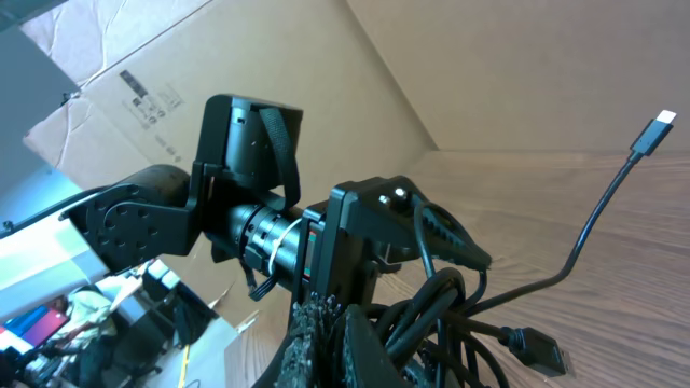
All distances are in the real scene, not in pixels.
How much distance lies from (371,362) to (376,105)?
1008mm

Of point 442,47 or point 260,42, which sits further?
point 260,42

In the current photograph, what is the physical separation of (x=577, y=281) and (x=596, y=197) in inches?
6.23

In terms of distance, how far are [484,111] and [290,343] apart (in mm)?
779

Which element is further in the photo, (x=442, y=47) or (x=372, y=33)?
(x=372, y=33)

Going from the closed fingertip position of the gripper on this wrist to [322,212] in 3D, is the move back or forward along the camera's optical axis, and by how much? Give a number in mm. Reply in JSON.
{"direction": "forward", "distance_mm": 107}

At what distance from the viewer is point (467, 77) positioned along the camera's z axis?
72.2cm

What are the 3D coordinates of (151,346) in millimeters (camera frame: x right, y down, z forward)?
(-1826, 1478, 3320)

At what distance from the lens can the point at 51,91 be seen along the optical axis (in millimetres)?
2647

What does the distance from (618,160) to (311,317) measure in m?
0.653

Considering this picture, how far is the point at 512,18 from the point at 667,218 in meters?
0.357

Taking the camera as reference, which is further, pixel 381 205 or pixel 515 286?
pixel 515 286

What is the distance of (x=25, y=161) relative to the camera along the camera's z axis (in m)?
2.624

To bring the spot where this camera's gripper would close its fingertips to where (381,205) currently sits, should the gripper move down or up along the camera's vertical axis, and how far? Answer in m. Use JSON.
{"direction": "up", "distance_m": 0.028}

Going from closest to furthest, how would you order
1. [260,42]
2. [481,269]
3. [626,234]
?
[481,269] < [626,234] < [260,42]

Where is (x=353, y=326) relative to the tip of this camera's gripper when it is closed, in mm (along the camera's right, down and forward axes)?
(3, -6, -19)

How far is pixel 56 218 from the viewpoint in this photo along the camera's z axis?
9.48 inches

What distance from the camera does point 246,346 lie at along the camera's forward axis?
0.853m

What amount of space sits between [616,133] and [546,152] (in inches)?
5.70

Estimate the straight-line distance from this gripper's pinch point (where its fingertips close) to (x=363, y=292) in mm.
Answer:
150

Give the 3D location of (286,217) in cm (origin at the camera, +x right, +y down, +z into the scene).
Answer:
(-4.0, 1.8, 24.7)

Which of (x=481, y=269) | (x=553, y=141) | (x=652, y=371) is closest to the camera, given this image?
(x=481, y=269)

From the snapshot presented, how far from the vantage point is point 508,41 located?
1.925ft

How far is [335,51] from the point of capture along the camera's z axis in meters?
0.961

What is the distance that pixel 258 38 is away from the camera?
0.883 meters

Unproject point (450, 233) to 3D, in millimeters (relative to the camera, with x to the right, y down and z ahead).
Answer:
(59, 23, 193)

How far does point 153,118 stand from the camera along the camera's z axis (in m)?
0.810
